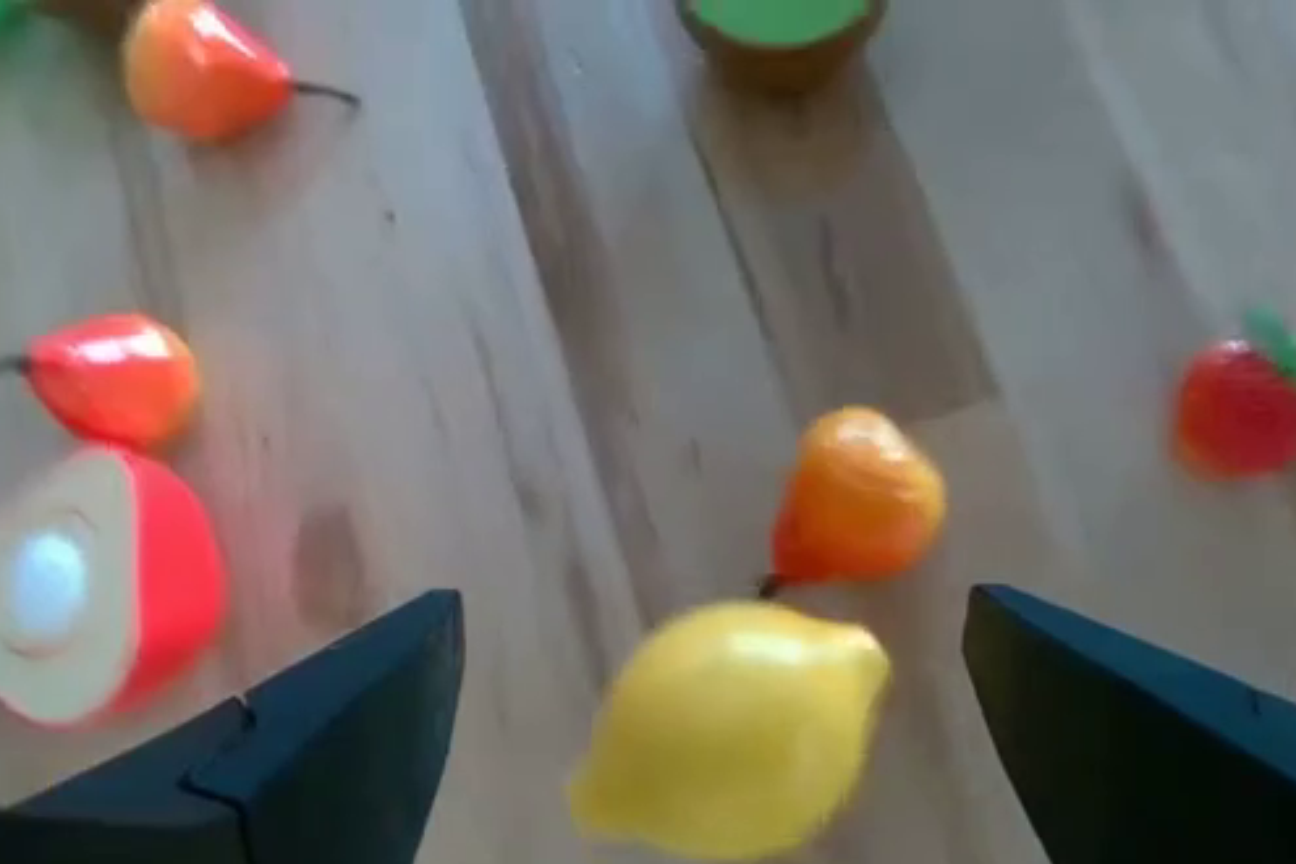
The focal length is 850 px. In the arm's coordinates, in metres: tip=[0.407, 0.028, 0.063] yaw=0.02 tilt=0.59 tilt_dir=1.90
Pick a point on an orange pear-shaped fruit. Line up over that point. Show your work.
Orange pear-shaped fruit: at (857, 498)
Going straight down, the gripper lands at: (755, 623)
Error right in the picture ≈ 0.018 m
Error up in the picture ≈ 0.024 m
Picture right, in the arm's axes = (cos(yaw), sin(yaw)) = (cos(0.02), sin(0.02)) = (1.000, 0.020)
Picture up, in the arm's axes = (-sin(yaw), cos(yaw)) = (-0.020, 1.000)
Move = error right * picture right + error up * picture up = 0.018 * (1.000, 0.020) + 0.024 * (-0.020, 1.000) = (0.018, 0.024) m
New position = tip + move = (0.407, 0.028) + (0.018, 0.024) = (0.425, 0.052) m
Distance to move = sqrt(0.018^2 + 0.024^2) = 0.030 m
Already lined up (within 0.02 m)? 0.030 >= 0.02, so no
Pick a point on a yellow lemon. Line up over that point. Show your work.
Yellow lemon: at (731, 729)
Going straight down, the gripper lands at: (755, 623)
Error right in the picture ≈ -0.003 m
Error up in the picture ≈ -0.017 m
Picture right, in the arm's axes = (cos(yaw), sin(yaw)) = (cos(0.02), sin(0.02)) = (1.000, 0.020)
Picture up, in the arm's axes = (-sin(yaw), cos(yaw)) = (-0.020, 1.000)
Move = error right * picture right + error up * picture up = -0.003 * (1.000, 0.020) + (-0.017) * (-0.020, 1.000) = (-0.003, -0.017) m
New position = tip + move = (0.407, 0.028) + (-0.003, -0.017) = (0.404, 0.011) m
Distance to move = sqrt((-0.003)^2 + (-0.017)^2) = 0.017 m
Already lined up (within 0.02 m)? 0.017 < 0.02, so yes
